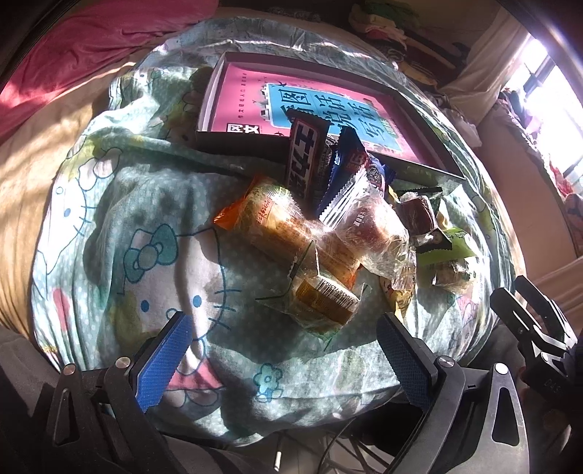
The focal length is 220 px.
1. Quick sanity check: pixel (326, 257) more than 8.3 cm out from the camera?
yep
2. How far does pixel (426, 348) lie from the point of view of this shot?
7.2 cm
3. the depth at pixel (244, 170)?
15.4 cm
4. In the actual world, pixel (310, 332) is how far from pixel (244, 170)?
11.8 cm
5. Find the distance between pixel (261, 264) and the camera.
14.1 cm
